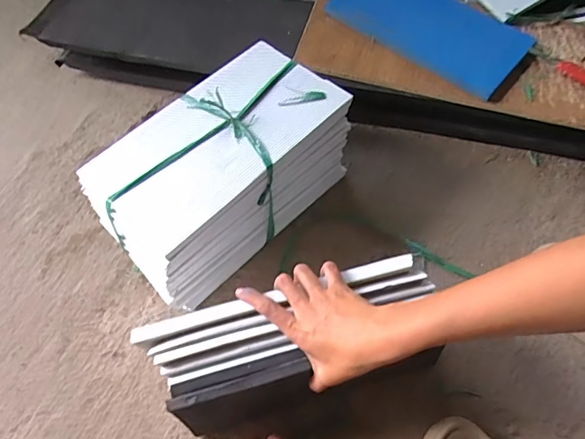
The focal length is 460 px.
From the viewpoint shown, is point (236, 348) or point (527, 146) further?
point (527, 146)

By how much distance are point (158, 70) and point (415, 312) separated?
53.6 cm

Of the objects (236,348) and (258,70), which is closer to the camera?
(236,348)

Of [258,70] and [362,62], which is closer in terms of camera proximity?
[258,70]

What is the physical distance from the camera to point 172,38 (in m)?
0.678

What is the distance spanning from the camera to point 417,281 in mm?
471

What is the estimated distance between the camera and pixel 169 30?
0.680 m

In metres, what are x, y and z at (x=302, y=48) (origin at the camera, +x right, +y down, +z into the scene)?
(0.015, -0.251, 0.678)

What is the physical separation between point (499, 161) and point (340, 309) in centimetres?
41.3

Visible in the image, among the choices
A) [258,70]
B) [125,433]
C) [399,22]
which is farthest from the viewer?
[399,22]

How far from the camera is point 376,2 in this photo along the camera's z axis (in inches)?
30.37

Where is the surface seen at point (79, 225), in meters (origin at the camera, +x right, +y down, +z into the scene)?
(-0.293, 0.008, 0.636)

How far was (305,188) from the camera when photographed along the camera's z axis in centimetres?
61.5

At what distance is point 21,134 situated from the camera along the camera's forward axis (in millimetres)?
705

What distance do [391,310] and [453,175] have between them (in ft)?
1.142

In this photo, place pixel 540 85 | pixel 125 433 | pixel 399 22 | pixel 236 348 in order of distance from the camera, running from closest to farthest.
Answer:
pixel 236 348
pixel 125 433
pixel 540 85
pixel 399 22

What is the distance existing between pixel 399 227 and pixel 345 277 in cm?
19.9

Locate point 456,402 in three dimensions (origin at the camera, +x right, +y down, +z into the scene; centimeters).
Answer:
(18.8, 20.9, 52.7)

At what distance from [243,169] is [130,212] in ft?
0.416

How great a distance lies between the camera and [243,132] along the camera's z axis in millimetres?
524

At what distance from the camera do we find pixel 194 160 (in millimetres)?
500

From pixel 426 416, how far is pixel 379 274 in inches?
7.48

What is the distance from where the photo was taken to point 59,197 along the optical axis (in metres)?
0.654
